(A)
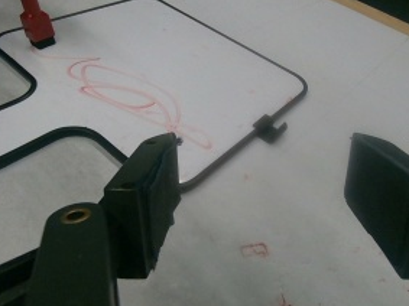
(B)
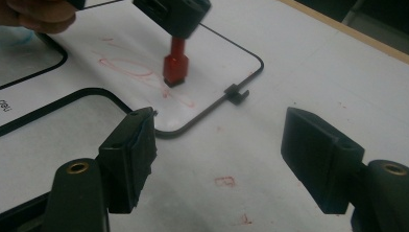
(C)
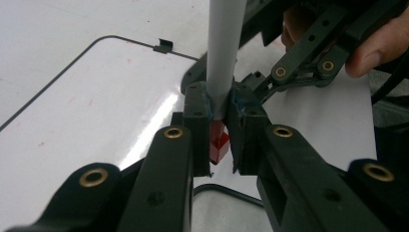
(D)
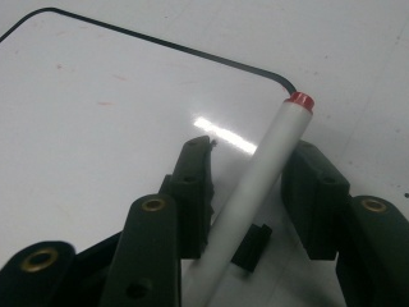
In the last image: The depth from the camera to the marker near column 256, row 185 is 0.084 m.
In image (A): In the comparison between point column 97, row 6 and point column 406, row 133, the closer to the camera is point column 406, row 133.
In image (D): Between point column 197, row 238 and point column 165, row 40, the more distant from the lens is point column 165, row 40.
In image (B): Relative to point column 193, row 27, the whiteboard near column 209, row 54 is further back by 0.114 m.
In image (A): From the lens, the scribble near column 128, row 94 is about 0.223 m away.
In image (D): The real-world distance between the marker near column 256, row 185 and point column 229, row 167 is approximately 0.031 m.
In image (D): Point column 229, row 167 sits 0.114 m from the camera.
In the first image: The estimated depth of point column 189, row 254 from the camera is 0.154 m.
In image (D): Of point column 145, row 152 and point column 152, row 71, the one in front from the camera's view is point column 145, row 152.
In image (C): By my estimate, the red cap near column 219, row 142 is 0.111 m from the camera.
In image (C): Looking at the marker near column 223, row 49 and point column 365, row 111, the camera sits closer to the marker near column 223, row 49.
